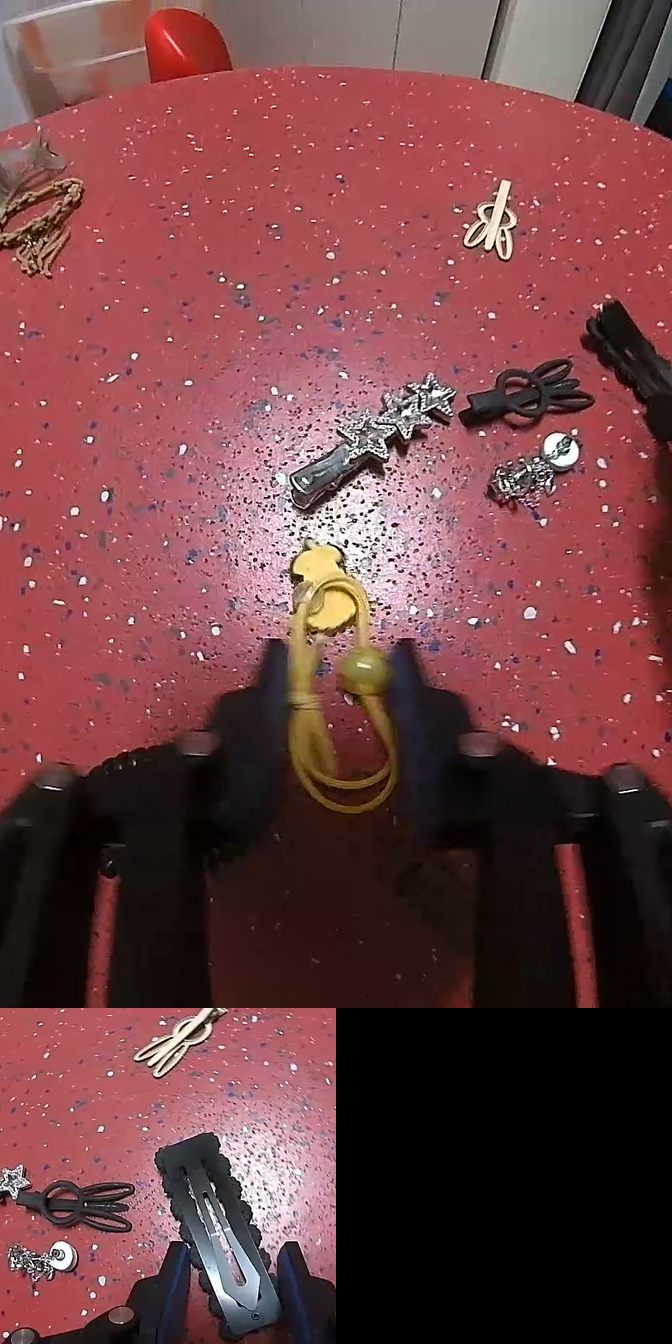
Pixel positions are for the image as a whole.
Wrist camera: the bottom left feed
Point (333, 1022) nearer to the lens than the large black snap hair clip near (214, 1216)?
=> no
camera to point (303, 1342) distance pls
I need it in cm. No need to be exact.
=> approximately 7cm
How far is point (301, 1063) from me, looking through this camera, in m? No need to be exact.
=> approximately 0.14m
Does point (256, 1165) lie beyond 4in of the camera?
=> yes
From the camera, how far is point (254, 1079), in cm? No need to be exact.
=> approximately 15cm
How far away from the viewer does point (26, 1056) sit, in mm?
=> approximately 180mm
